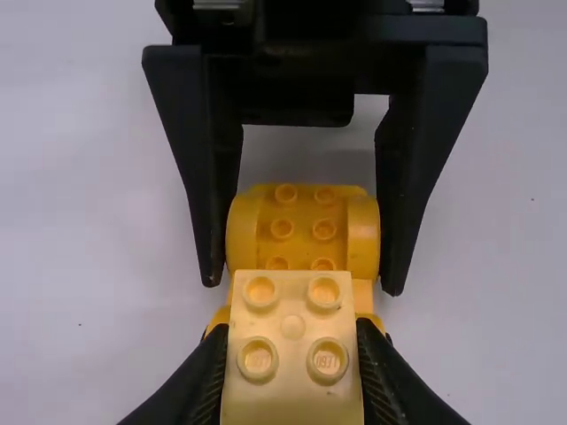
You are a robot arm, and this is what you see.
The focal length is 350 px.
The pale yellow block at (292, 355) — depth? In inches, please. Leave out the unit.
3.2

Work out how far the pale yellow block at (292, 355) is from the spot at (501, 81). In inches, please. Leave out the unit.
8.0

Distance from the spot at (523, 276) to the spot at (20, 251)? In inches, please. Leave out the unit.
8.7

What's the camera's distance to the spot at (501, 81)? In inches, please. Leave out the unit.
7.8

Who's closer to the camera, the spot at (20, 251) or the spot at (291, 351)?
spot at (291, 351)

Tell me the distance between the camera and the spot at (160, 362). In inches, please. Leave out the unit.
5.1

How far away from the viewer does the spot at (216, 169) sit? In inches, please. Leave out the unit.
4.5

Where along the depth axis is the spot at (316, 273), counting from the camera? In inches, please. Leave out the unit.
3.7

